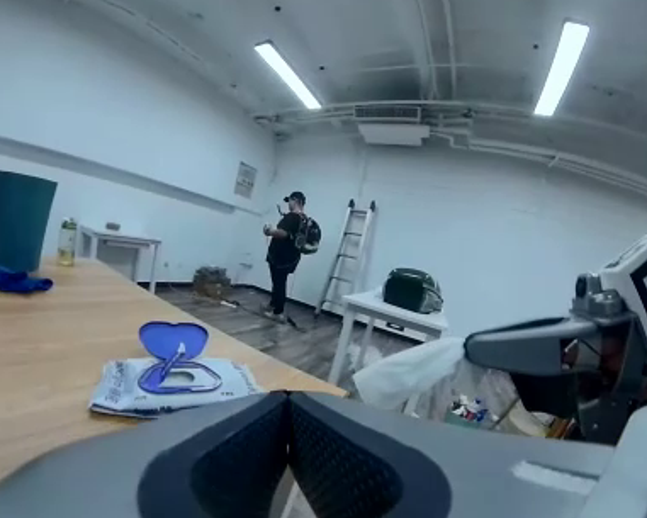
Prompt: Note to self: check how much farther the spot at pixel 296,112 is from the camera than the spot at pixel 143,326. Measure in meters.
Response: About 3.48 metres.

Prompt: How far away does the spot at pixel 364,112 sit from the point where this was shot? Measure in meters.
Response: About 3.27 metres.

Prompt: How far off is the spot at pixel 197,267 from whoever took this picture? Measure in meters.
Response: About 3.72 metres.

Prompt: How far away from the viewer does the spot at pixel 274,104 sit? Measure in meters.
Response: About 3.82 metres.

Prompt: Of the two, the spot at pixel 182,213 and the spot at pixel 60,146, which one is farther back?
Response: The spot at pixel 182,213.

Prompt: Give an estimate of the distance between the spot at pixel 197,267 and the spot at pixel 60,146. Measure in meters.
Response: About 2.52 metres.

